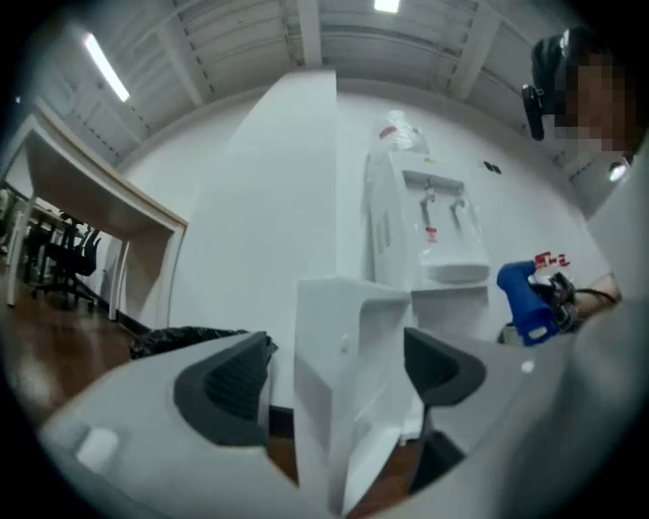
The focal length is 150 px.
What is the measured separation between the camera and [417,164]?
39.8 cm

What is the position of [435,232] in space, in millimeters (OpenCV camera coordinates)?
(293, -70, 368)

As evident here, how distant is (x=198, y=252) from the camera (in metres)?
0.381

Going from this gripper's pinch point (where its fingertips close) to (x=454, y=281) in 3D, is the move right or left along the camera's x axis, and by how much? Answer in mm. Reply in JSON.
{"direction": "right", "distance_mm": 284}

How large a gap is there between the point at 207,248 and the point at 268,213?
21.4cm

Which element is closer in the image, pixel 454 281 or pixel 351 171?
pixel 454 281

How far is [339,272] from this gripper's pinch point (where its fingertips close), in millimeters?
488

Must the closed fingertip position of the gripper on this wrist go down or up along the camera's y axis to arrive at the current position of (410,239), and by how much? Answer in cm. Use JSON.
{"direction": "up", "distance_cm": 9.6}

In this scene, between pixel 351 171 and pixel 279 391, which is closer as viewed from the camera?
pixel 279 391

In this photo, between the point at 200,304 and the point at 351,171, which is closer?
the point at 200,304

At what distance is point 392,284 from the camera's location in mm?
389

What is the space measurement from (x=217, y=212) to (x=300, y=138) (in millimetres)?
433

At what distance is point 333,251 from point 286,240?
124 mm

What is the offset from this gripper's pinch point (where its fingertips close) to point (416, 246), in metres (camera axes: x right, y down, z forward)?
(0.193, -0.080, 0.213)

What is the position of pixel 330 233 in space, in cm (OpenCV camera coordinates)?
(0.3, -6.4, 39.0)

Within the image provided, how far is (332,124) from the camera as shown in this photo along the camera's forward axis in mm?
557

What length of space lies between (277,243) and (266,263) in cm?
5.7

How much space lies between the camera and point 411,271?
1.009ft

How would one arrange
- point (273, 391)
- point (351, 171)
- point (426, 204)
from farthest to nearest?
point (351, 171)
point (426, 204)
point (273, 391)

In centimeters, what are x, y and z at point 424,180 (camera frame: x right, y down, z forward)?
(29.9, -24.3, 40.4)

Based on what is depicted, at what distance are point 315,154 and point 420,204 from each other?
1.283 ft

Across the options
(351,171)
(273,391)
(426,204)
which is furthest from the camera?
(351,171)

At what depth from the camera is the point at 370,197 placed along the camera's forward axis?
0.659m

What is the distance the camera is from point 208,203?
43.6 cm

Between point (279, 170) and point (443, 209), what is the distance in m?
0.545

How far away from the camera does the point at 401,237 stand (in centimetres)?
35.4

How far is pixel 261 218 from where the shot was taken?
408 millimetres
